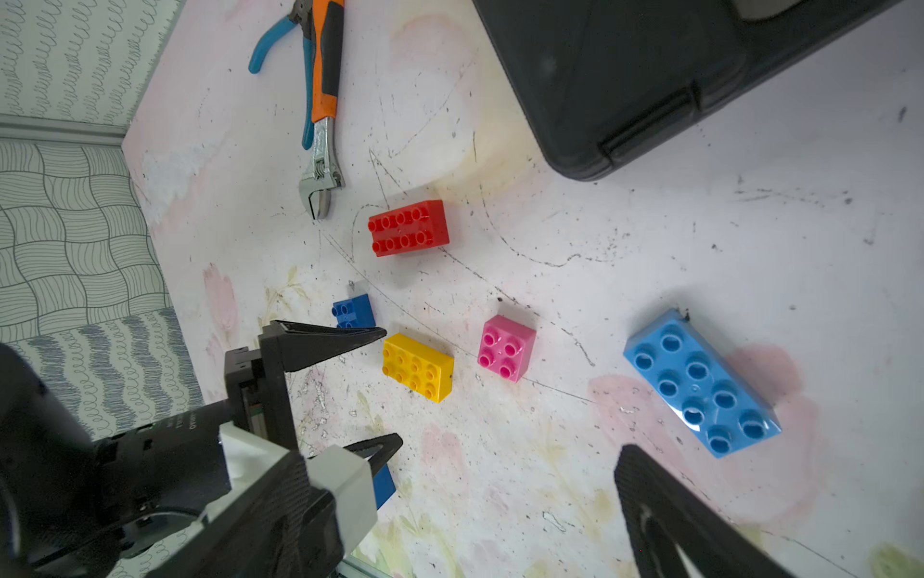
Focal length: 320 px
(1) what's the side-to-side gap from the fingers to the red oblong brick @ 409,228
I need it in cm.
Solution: Centering the tool tip on the red oblong brick @ 409,228 calls for a sideways translation of 3.9 centimetres left.
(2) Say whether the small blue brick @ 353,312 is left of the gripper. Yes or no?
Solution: Yes
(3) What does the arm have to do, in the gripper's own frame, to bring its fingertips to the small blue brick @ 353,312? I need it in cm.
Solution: Measured from the fingertips in gripper coordinates, the small blue brick @ 353,312 lies 10.0 centimetres left, 7.1 centimetres down and 19.8 centimetres forward.
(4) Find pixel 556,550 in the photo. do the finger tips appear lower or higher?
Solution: In the photo, the finger tips appear higher than pixel 556,550.
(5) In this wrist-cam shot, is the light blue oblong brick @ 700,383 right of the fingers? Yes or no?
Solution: Yes
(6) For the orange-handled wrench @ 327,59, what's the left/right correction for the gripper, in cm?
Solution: The lateral move that lines the hand up with the orange-handled wrench @ 327,59 is 11.0 centimetres left.
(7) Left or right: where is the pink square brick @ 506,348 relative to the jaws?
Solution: From the hand's current position, the pink square brick @ 506,348 is to the right.
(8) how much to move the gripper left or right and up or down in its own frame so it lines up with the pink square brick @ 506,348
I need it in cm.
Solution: To line the gripper up with the pink square brick @ 506,348 in its own frame, it should move 3.1 centimetres right and 4.5 centimetres down.
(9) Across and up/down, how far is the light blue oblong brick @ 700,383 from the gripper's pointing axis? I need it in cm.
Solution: The in-plane displacement from the gripper axis to the light blue oblong brick @ 700,383 amounts to 11.9 centimetres right and 2.5 centimetres down.
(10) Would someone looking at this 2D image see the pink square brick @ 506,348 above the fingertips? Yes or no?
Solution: Yes.
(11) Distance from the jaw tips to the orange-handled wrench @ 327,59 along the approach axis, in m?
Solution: To be level with the orange-handled wrench @ 327,59, the gripper must still advance 0.251 metres.
